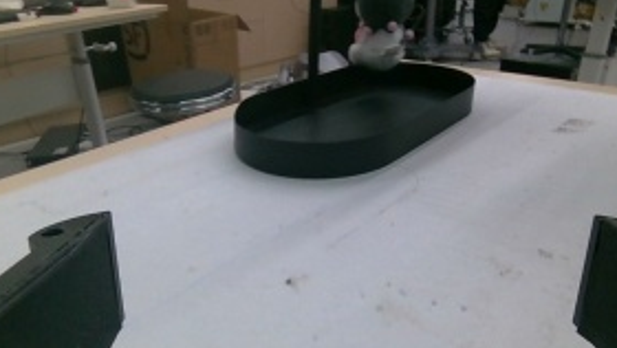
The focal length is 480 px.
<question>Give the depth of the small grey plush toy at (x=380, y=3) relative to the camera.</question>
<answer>51.8 centimeters</answer>
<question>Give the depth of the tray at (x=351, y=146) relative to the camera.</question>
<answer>36.0 centimeters</answer>
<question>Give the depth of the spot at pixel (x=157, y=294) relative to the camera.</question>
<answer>24.6 centimeters</answer>
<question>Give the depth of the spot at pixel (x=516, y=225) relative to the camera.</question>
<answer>29.8 centimeters</answer>
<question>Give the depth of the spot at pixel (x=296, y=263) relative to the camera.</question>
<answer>26.8 centimeters</answer>
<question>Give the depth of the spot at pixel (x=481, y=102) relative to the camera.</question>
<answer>53.6 centimeters</answer>
